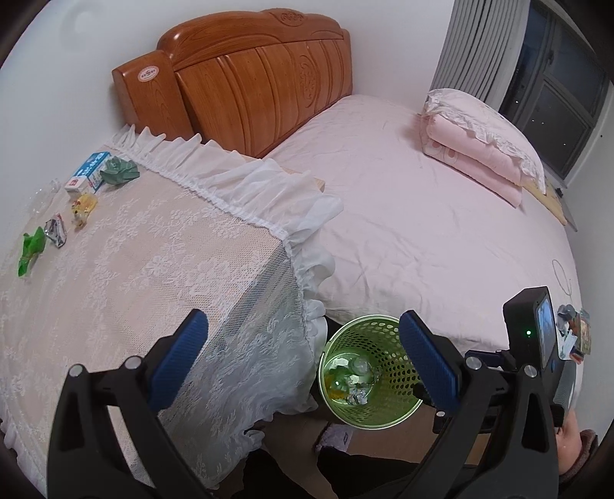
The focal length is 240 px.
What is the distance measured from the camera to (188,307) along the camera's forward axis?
209mm

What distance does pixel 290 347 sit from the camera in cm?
40.1

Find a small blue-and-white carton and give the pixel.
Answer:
(87, 177)

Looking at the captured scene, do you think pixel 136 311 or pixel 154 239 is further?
pixel 154 239

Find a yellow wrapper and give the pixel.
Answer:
[83, 205]

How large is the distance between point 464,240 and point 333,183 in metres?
0.516

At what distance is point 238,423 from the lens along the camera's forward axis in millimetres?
357

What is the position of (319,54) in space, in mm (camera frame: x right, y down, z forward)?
(81, -959, 864)

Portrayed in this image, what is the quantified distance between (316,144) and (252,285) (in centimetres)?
85.6

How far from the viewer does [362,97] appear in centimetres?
136.0

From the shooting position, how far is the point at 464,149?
2.728 feet

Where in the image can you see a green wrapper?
(31, 250)

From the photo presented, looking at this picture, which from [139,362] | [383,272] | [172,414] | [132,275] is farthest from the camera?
[383,272]

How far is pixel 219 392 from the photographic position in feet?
0.824

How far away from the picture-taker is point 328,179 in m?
0.803

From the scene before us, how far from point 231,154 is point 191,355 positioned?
30.9 cm

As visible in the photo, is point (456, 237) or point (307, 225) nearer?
point (307, 225)

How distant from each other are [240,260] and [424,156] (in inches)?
43.48

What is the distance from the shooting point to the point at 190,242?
0.252 meters

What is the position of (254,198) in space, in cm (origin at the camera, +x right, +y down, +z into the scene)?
(-5.9, -6.4, 28.1)
